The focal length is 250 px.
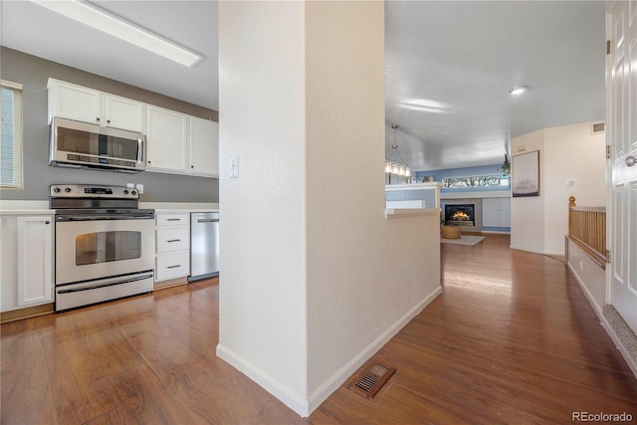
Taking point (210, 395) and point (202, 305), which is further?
point (202, 305)

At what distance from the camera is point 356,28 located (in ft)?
4.97

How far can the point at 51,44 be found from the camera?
234cm

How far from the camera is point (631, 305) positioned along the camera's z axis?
1.45 m

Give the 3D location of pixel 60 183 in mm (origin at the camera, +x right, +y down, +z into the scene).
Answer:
(-2687, -300, 2645)

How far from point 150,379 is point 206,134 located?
313cm

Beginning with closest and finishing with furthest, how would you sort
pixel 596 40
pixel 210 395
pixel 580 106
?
pixel 210 395 < pixel 596 40 < pixel 580 106

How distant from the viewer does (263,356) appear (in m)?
1.36

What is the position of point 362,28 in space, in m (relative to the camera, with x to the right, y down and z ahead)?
(0.27, -1.14, 1.57)

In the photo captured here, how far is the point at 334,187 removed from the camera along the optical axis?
131cm

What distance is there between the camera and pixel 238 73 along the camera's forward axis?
4.86 feet

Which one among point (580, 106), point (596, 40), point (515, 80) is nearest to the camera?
point (596, 40)

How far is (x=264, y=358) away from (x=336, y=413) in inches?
17.4

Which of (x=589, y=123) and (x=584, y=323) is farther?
(x=589, y=123)

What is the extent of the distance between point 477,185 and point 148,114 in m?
10.6

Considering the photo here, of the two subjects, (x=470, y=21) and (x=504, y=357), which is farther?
(x=470, y=21)

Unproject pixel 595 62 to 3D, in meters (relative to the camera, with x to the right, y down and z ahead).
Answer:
(2.96, -1.60, 2.71)

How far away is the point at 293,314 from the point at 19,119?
3.35m

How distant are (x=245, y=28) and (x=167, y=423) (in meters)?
2.01

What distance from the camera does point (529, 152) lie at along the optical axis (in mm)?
5219

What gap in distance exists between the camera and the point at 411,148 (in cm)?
668

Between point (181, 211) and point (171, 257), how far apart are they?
1.83 feet

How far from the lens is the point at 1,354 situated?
5.28ft
